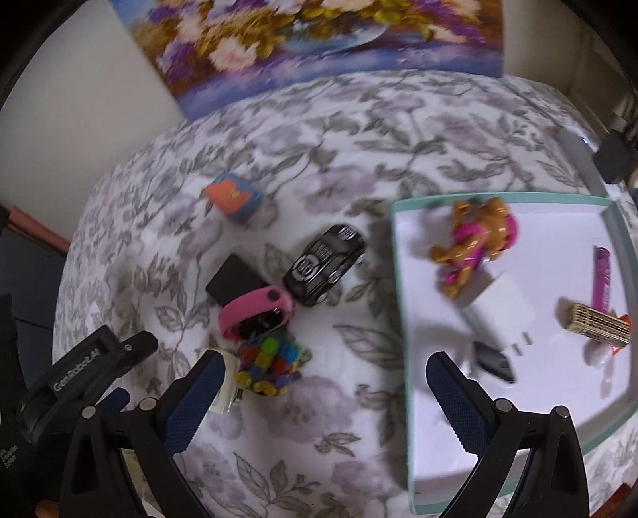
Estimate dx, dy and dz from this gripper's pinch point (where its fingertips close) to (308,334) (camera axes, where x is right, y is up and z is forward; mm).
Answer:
(-13, -6, 60)

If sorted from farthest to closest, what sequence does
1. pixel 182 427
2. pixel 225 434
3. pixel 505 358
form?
pixel 225 434 → pixel 505 358 → pixel 182 427

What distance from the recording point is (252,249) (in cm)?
22.5

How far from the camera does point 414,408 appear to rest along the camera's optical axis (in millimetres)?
150

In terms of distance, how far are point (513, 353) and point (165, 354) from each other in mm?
328

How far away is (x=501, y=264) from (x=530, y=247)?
4.0 cm

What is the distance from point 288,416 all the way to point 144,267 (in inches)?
10.46

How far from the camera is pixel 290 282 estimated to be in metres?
0.180

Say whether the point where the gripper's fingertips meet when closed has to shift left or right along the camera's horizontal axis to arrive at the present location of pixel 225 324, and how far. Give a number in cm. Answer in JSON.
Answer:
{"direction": "left", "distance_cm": 7.0}

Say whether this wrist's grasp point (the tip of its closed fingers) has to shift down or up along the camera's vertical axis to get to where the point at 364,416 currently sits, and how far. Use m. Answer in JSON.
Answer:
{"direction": "down", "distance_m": 0.064}

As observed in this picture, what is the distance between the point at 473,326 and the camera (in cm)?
15.5

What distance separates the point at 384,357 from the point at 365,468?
0.302 ft

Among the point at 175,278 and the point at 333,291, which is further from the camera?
the point at 175,278

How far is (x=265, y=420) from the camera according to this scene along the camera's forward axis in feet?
0.576

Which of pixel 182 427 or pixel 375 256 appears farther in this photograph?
pixel 375 256

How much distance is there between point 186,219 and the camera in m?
0.268

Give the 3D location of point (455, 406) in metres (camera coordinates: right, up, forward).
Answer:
(0.051, -0.049, 0.076)

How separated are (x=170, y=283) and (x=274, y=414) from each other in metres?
0.186

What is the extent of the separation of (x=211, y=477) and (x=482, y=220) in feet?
1.075

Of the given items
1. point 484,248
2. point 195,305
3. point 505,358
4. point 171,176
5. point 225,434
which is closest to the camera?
point 505,358

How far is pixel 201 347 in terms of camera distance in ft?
0.689

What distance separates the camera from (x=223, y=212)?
231 mm

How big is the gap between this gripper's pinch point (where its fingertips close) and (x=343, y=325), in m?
0.057

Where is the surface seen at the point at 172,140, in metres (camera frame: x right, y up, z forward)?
(-0.304, 0.284, 0.364)

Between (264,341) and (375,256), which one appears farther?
(375,256)

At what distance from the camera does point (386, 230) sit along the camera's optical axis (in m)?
0.197

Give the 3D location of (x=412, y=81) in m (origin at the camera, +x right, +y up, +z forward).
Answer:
(0.129, 0.290, 0.250)
